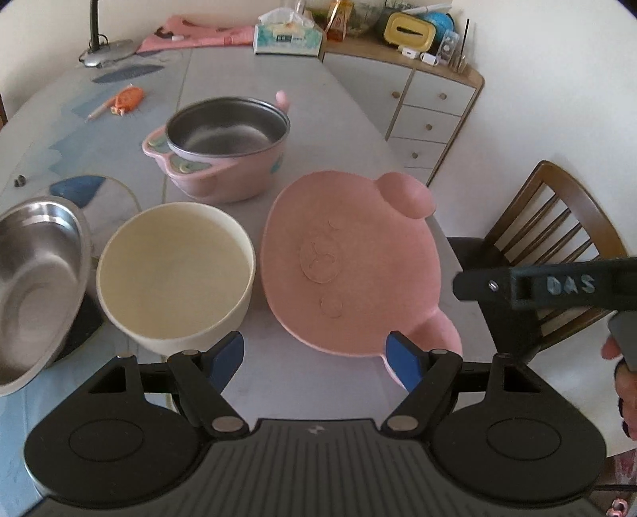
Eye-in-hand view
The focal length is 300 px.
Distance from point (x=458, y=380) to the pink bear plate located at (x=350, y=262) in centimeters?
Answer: 19.6 cm
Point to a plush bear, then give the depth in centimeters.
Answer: no plush bear visible
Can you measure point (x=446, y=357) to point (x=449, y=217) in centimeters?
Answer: 119.5 cm
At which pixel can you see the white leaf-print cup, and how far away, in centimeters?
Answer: no white leaf-print cup visible
